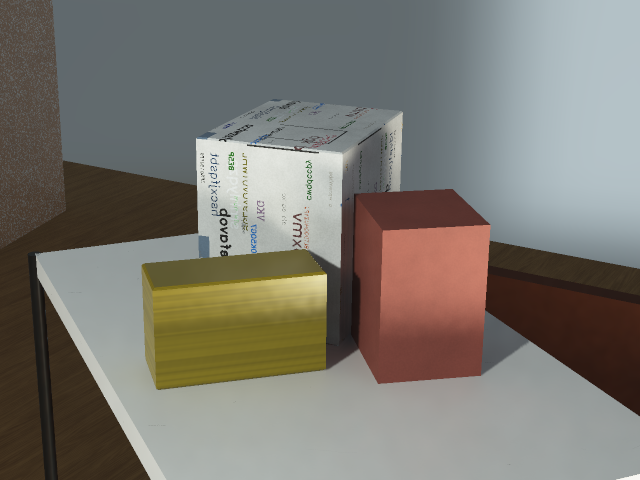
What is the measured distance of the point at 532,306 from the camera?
998 millimetres

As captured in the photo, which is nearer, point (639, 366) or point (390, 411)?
point (390, 411)

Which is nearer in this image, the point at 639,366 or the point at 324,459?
the point at 324,459

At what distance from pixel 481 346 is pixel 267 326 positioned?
9.9 cm

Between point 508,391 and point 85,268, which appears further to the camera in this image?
point 85,268

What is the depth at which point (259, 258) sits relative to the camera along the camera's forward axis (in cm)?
53.8

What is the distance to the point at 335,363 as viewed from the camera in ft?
1.794

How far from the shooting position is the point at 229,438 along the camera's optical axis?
47.7 centimetres

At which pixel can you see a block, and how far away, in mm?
[234, 318], 516 mm

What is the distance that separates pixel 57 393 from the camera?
3.923 m

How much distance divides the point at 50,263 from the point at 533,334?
0.485m

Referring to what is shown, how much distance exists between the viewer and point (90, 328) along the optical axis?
0.582 m

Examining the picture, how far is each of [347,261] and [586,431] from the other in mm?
142

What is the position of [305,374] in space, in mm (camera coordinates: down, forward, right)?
(63, 535, -7)

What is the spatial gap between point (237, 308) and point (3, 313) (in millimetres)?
4247

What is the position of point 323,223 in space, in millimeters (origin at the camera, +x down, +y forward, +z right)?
(-8, 547, 2)

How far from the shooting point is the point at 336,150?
0.536m

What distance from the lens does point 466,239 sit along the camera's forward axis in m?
0.511
